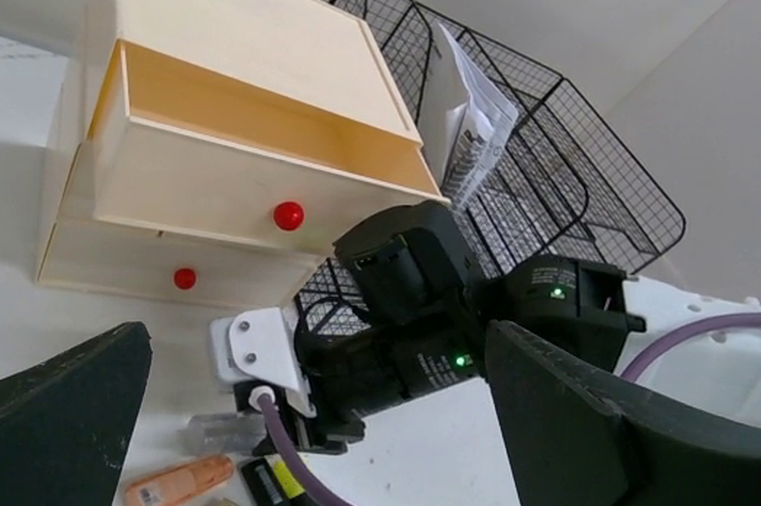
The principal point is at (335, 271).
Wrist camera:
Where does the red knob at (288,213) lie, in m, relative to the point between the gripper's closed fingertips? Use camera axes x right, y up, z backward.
(-0.023, 0.052, -0.205)
